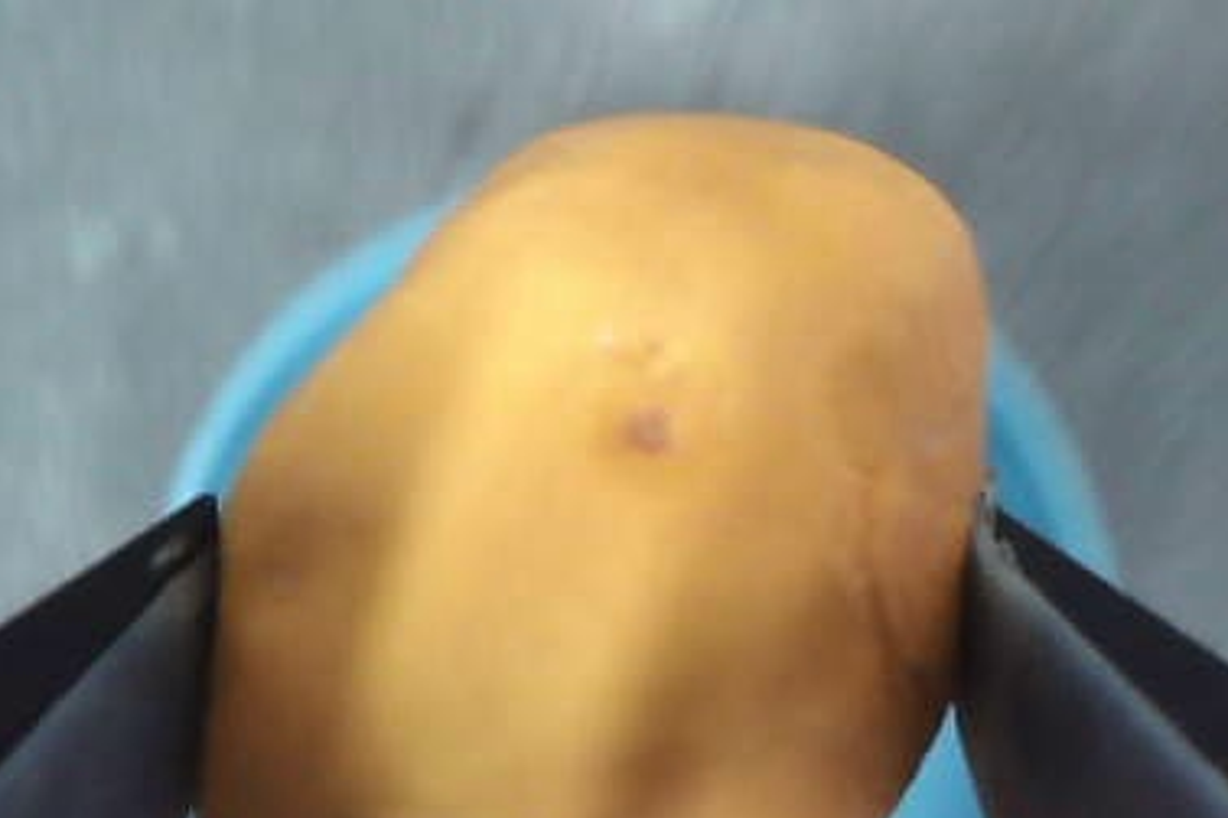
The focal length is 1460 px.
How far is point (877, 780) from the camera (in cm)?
10.4
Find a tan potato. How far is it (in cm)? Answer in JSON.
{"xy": [600, 536], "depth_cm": 9.7}
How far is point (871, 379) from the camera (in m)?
0.11
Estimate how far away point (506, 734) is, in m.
0.09
